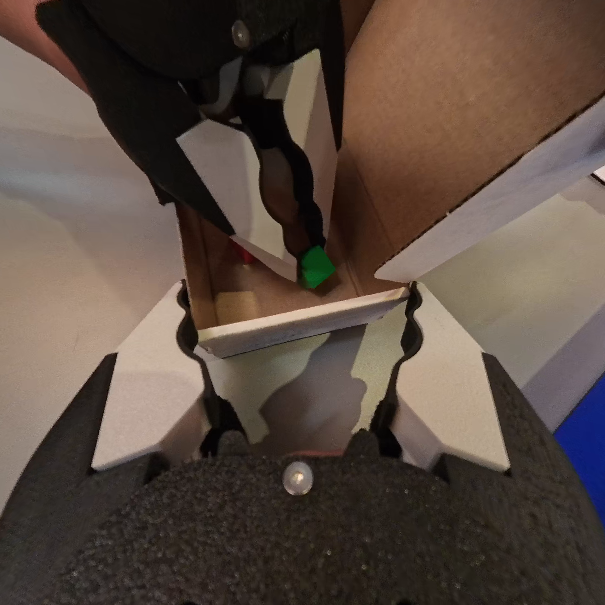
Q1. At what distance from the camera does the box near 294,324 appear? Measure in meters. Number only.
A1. 0.122

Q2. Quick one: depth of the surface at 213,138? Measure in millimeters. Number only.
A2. 89

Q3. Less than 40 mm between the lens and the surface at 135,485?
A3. No

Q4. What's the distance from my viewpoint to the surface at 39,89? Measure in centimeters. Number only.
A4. 22.0

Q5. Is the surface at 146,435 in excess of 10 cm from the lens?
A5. No

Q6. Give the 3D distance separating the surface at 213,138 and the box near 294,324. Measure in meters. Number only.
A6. 0.080

